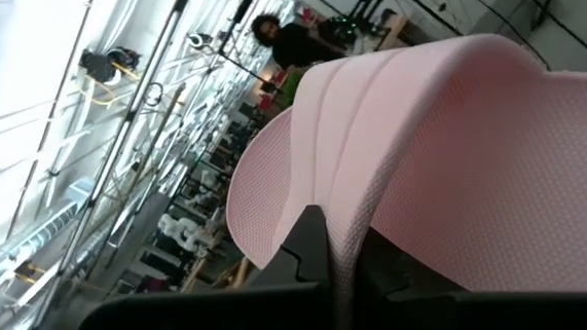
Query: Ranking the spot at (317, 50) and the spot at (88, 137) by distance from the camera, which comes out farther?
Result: spot at (88, 137)
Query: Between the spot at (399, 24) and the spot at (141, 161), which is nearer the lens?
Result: spot at (399, 24)
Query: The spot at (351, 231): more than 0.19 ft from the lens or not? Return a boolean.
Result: true
